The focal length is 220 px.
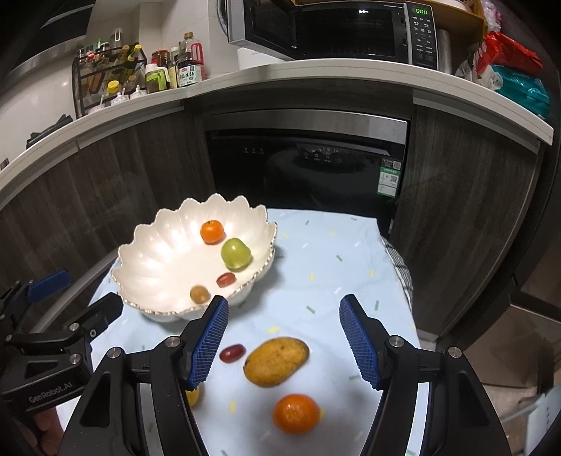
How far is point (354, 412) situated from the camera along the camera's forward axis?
0.17 metres

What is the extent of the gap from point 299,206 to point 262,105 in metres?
0.29

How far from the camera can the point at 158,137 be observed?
510 millimetres

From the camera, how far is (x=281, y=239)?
0.41 meters

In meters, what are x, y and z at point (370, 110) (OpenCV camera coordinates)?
(0.175, -0.262, 0.349)

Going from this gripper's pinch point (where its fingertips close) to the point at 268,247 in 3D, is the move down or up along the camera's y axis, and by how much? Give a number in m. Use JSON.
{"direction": "up", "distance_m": 0.027}

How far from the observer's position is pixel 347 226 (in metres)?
0.42

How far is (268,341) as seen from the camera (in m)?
0.22

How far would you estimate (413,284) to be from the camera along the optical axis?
52.8 cm

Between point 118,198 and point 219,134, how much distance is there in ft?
1.17

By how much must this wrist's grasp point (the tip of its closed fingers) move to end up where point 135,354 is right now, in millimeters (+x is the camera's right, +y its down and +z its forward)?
(-64, 11, -62)

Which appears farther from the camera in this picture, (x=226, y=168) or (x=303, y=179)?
(x=226, y=168)

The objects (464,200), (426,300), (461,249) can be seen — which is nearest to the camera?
(464,200)

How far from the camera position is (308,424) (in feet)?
0.48

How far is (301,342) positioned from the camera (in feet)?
0.73

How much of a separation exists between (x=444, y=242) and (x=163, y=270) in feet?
1.99

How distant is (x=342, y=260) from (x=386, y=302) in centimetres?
10.9

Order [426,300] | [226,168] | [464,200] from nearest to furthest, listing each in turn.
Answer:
[464,200]
[426,300]
[226,168]

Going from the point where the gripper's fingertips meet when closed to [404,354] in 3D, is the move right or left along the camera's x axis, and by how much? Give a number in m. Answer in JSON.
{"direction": "right", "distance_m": 0.045}

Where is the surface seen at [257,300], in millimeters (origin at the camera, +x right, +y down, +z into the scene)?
(-38, 85, 302)

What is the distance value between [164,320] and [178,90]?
0.63m

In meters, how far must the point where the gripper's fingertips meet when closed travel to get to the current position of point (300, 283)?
0.20

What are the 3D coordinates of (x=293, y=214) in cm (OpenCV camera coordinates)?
(2.3, -5.9, 47.3)

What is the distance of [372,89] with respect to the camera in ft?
1.05

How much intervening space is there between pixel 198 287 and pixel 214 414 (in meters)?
0.18
